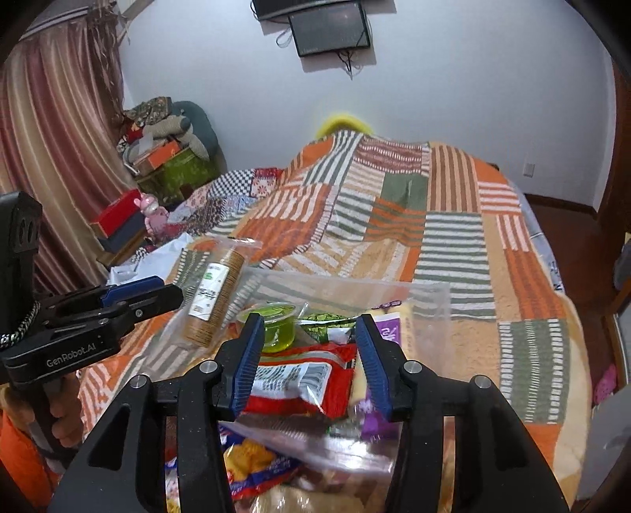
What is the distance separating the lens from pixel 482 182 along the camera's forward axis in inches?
17.24

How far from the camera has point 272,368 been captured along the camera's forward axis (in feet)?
0.55

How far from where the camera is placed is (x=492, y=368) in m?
0.17

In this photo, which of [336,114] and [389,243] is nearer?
[389,243]

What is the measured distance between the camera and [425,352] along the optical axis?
0.491 ft

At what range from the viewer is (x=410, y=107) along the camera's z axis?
1088 millimetres

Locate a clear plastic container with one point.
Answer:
(347, 281)

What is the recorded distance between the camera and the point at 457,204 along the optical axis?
1.448ft

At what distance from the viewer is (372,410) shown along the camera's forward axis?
0.384 feet

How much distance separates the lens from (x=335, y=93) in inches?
45.31

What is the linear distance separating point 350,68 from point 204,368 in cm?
147.4

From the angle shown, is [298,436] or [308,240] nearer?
[298,436]

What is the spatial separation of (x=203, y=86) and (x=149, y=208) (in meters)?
1.03

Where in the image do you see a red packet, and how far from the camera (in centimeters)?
(308, 371), 15.6 centimeters

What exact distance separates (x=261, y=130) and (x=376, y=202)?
1274 millimetres

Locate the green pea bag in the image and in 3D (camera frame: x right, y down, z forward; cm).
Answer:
(325, 320), at (1.5, 5.3, 21.7)

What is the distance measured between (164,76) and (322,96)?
4.045ft

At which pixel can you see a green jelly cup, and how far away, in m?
(275, 323), 0.206 m

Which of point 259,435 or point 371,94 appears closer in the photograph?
point 259,435

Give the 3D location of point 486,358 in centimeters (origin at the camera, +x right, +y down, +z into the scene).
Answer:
(17.5, 9.5, 18.0)

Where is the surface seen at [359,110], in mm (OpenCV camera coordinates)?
(295, -873, 1190)
